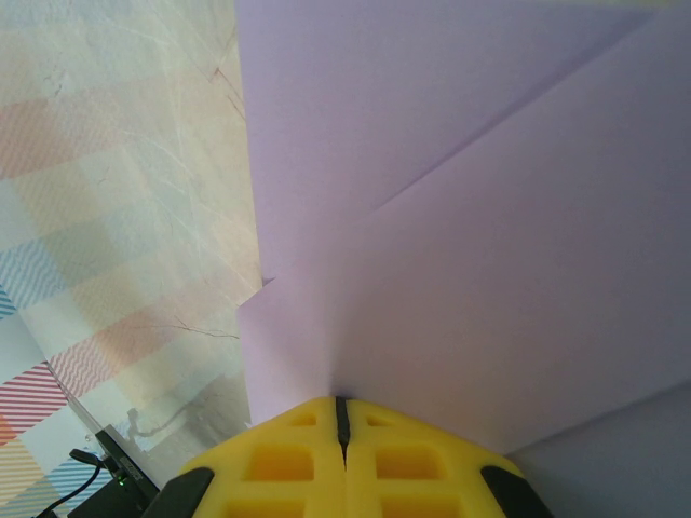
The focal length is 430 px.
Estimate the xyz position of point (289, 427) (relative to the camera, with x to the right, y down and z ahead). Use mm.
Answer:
(-9, 30, 75)

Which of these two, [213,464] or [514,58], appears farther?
[213,464]

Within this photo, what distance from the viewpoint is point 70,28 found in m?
0.099

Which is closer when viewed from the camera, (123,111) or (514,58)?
(514,58)

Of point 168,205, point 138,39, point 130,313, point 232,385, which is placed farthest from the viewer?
point 130,313

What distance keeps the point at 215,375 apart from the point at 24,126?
4.67 inches

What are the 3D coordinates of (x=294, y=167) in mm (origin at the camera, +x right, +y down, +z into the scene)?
(-8, -15, 69)

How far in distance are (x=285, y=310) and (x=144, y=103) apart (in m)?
0.055

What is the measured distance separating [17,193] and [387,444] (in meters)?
0.242

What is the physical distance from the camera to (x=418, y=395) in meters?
0.075

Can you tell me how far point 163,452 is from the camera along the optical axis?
28.3 cm

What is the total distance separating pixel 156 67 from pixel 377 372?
73 mm

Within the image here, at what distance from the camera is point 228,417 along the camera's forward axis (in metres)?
0.154

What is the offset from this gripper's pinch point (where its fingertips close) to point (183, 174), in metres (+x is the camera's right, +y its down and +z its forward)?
(-0.037, -0.054, 0.002)

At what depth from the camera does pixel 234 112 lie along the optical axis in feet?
0.239

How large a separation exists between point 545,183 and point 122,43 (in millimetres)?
87

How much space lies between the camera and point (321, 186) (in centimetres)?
6.7

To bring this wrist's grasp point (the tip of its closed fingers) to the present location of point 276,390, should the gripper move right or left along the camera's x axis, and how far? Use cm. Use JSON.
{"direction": "left", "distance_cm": 1.8}

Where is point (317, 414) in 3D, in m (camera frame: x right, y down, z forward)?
(-0.004, 0.030, 0.081)

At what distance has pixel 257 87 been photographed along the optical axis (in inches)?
2.61

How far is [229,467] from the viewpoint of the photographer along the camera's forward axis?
63mm

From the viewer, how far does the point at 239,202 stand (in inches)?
3.34

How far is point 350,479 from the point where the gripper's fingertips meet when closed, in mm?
33

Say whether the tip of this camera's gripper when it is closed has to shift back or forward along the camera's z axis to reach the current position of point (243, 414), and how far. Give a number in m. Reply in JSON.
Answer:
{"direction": "forward", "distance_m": 0.049}

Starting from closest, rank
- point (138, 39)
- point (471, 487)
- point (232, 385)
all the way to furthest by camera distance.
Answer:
point (471, 487)
point (138, 39)
point (232, 385)

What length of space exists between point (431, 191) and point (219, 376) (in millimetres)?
110

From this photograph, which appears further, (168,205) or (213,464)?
(168,205)
